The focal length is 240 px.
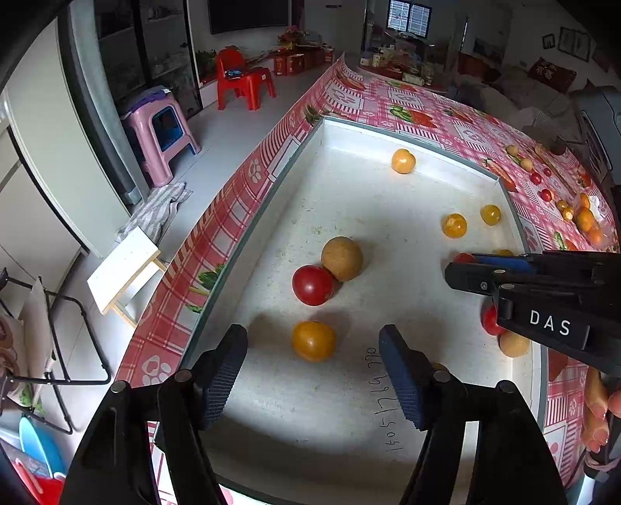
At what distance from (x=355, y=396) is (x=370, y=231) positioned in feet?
0.374

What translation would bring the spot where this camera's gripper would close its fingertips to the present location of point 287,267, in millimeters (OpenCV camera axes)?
(-16, -33, 22)

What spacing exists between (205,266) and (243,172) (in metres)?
0.068

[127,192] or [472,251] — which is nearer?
[472,251]

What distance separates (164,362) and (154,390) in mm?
42

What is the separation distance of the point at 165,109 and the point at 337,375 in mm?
1362

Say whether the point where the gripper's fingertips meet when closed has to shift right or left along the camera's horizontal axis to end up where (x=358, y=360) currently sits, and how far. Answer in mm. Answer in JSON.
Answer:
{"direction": "right", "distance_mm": 25}

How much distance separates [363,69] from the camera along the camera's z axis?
4.411 ft

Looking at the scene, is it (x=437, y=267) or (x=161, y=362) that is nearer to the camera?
(x=161, y=362)

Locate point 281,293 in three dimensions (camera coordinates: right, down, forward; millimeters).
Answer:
(-19, 17, 143)

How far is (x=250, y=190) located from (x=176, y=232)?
909 millimetres

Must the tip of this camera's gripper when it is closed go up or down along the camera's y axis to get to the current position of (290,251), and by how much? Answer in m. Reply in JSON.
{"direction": "up", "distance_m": 0.044}

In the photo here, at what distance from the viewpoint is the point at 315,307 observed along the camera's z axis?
0.455 ft

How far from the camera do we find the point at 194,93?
133.0 centimetres

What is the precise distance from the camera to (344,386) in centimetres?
11.5

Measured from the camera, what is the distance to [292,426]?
0.336 ft

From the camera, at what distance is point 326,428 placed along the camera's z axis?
102mm

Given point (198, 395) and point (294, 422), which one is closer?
point (198, 395)

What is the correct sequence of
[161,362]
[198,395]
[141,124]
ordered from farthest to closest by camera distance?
1. [141,124]
2. [161,362]
3. [198,395]

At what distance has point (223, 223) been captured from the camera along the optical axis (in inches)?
5.59

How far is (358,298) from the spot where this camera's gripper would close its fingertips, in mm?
34

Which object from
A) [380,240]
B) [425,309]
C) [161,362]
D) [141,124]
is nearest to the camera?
[161,362]

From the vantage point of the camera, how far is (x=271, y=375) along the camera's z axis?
0.117 meters

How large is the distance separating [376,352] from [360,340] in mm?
12

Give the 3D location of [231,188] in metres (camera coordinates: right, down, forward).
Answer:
(-0.052, -0.049, 0.142)

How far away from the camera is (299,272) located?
5.11 inches

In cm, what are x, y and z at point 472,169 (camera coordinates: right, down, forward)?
(17.2, -10.4, 20.2)
